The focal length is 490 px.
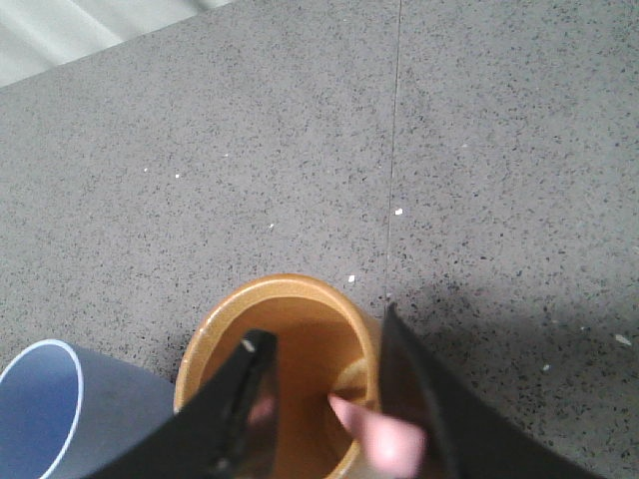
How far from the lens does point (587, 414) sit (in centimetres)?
23.8

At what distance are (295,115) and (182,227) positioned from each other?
13.5 cm

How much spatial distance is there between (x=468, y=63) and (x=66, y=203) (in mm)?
413

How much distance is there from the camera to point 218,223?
0.404 metres

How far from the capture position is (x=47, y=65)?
65.5 cm

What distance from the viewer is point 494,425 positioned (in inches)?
2.85

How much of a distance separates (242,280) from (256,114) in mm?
158

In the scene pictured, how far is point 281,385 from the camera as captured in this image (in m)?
0.233

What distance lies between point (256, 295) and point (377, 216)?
158mm

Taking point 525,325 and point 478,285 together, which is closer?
point 525,325

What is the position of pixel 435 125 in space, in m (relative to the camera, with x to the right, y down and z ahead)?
(0.084, -0.072, 0.347)

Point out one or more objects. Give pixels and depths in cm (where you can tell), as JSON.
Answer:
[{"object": "bamboo holder", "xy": [310, 344]}, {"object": "chopstick", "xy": [374, 429], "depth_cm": 10.5}]

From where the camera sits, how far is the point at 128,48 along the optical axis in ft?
1.937

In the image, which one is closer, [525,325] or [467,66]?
[525,325]

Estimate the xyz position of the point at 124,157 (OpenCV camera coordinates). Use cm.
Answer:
(-19.5, -7.2, 50.3)

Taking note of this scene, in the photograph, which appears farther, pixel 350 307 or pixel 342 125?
pixel 342 125

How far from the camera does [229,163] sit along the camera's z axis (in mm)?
428

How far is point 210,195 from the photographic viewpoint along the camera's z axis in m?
0.422
